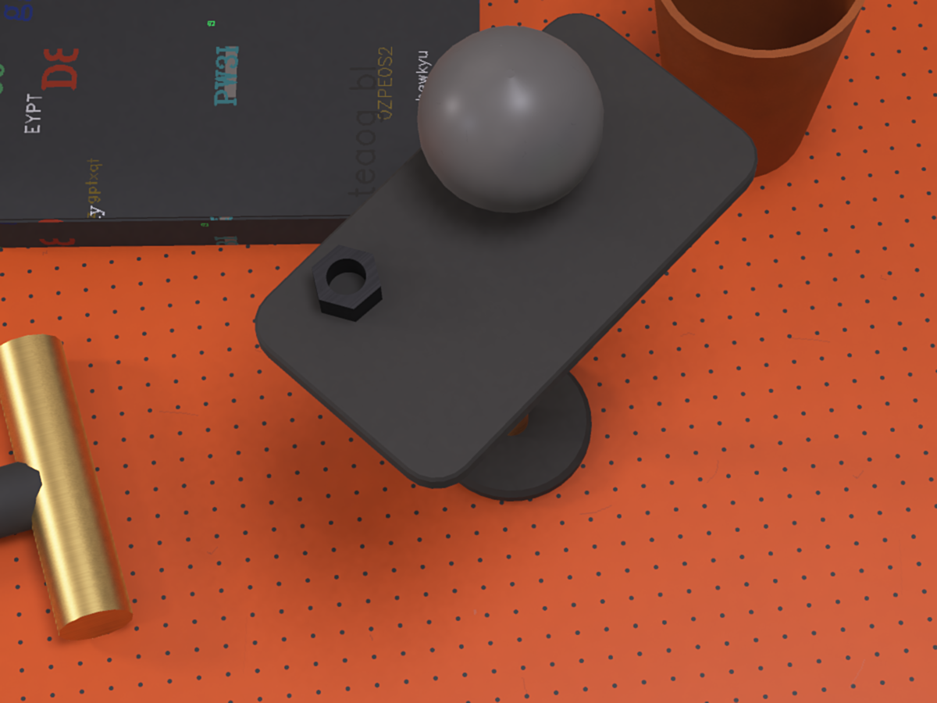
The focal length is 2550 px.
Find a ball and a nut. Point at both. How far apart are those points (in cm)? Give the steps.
Ball: at (510, 119), depth ≈ 74.6 cm
Nut: at (342, 265), depth ≈ 78.2 cm
Offset across the image ≈ 6.6 cm
Depth offset = 78.2 − 74.6 = 3.6 cm
Straight-line distance = √(offset across the image² + depth offset²) = √(6.6² + 3.6²) = 7.5 cm
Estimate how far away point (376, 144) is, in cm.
96.2
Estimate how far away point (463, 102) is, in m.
0.750
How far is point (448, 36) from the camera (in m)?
0.980
